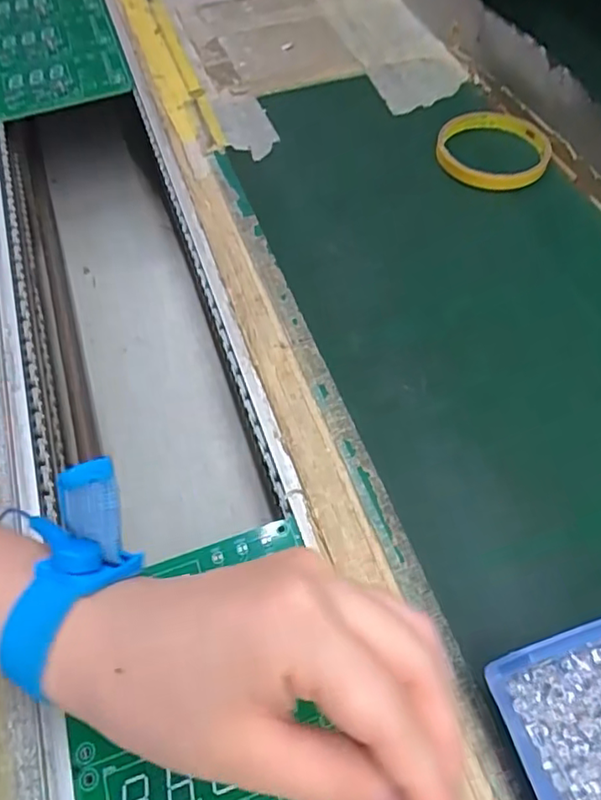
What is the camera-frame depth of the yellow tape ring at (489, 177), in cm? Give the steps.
Edge pixels: (435, 151), (552, 151)
True size parallel to the image plane ≈ 9.0 cm
Apparent size = 552 - 435 = 117 px
Focal length ≈ 590 px
Distance = focal length * true size / apparent size = 590 * 9.0 / 117 = 45.4 cm
